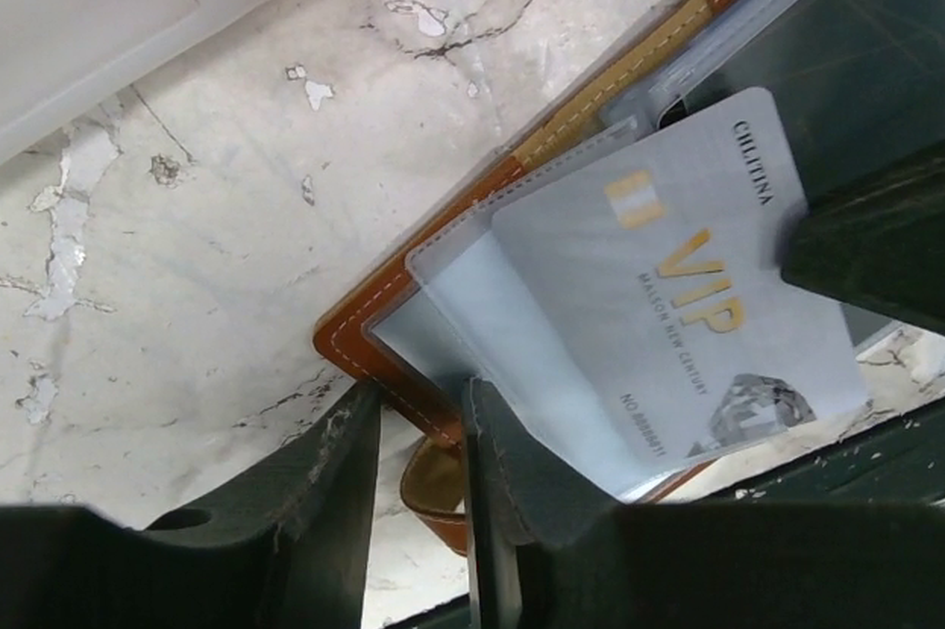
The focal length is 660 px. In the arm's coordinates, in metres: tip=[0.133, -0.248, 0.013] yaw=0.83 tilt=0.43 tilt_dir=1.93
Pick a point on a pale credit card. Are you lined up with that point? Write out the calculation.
Pale credit card: at (710, 349)
Where the gripper would land: (422, 388)
Gap right in the image ≈ 0.061 m
Gap up in the image ≈ 0.011 m
Image right, in the arm's axes = (cos(yaw), sin(yaw)) = (cos(0.83), sin(0.83)) = (0.675, 0.738)
Image up, in the arm's axes = (-sin(yaw), cos(yaw)) = (-0.738, 0.675)
Move = gap right × image right + gap up × image up = 0.061 × (0.675, 0.738) + 0.011 × (-0.738, 0.675) = (0.033, 0.052) m
Goal = tip + move = (0.133, -0.248) + (0.033, 0.052) = (0.166, -0.196) m
Distance to move = √(0.033² + 0.052²) = 0.062 m
Lined up (within 0.02 m)? 0.062 ≥ 0.02, so no
